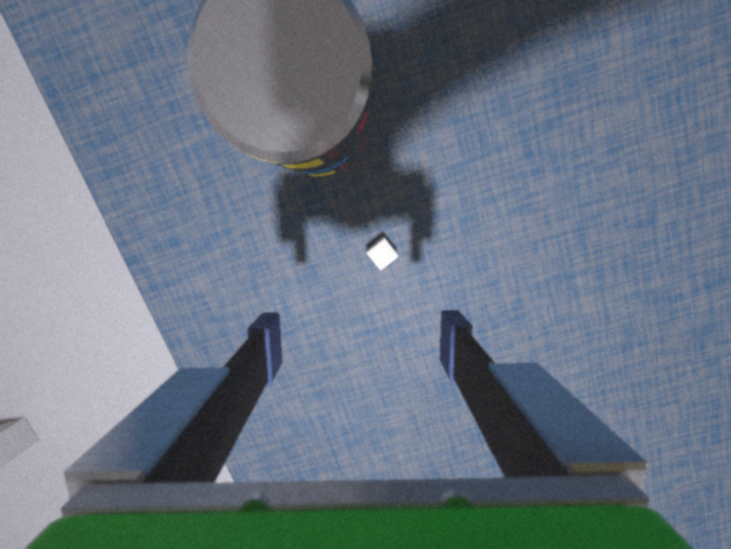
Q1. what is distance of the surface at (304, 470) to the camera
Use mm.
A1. 306

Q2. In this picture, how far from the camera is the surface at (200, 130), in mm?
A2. 242

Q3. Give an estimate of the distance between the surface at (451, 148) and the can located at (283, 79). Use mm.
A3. 145

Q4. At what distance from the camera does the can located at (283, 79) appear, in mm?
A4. 135

